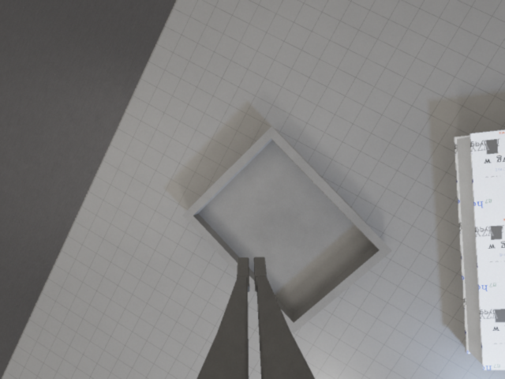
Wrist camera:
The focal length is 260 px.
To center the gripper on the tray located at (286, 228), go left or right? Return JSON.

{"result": "right"}

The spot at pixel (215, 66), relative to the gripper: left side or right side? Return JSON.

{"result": "left"}

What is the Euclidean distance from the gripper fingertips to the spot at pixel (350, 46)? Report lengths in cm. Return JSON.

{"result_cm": 21.6}

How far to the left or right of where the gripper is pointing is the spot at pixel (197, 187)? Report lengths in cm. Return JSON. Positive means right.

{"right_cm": -5.2}

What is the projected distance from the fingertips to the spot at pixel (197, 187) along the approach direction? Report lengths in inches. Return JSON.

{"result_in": 5.3}

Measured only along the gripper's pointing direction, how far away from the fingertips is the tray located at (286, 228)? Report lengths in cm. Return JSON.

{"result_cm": 10.5}

